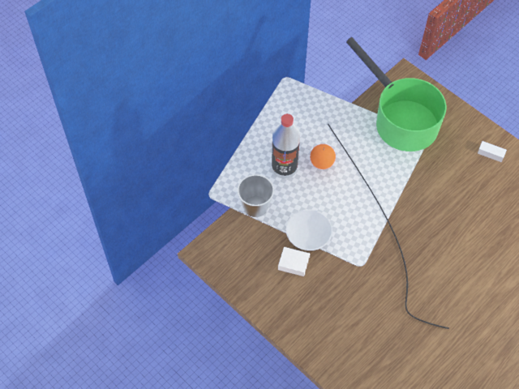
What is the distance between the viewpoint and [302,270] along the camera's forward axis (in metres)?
2.04

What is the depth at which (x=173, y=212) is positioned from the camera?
9.193 feet

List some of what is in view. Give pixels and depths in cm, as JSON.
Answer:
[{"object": "bowl", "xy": [309, 229], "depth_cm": 212.0}]

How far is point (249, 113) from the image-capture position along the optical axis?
275.5 cm

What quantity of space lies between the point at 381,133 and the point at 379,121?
0.04 metres

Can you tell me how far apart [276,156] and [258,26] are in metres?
0.50

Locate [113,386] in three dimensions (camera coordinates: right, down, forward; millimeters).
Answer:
(-449, 595, 2661)

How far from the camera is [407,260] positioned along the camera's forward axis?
2.08 meters

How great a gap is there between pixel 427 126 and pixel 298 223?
17.93 inches

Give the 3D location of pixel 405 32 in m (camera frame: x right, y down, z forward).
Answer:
(0.577, -0.641, 3.400)

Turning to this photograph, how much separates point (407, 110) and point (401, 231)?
36.6 cm

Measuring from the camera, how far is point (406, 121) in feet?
7.50

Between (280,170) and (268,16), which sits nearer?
(280,170)

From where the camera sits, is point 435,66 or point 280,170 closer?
point 280,170

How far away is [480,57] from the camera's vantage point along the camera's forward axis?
10.949ft

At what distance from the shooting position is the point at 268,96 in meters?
2.78

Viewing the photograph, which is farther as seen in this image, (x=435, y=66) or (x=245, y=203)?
(x=435, y=66)

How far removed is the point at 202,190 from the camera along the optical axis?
9.378 ft
